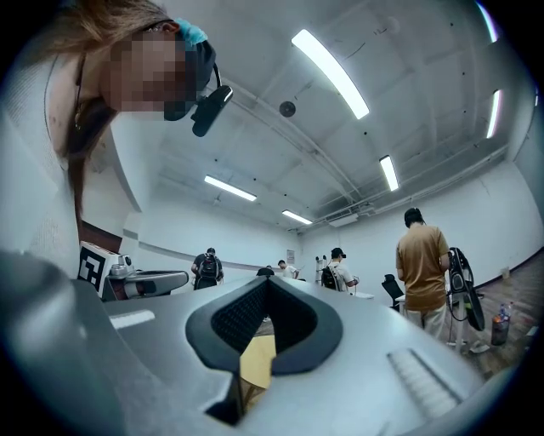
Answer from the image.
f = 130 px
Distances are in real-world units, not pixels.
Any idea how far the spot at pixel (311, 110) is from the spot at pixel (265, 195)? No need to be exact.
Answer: ~2.3 metres
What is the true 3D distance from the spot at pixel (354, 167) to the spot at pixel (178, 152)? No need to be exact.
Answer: ~3.9 metres
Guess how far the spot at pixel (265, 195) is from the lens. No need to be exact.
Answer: ~3.5 metres
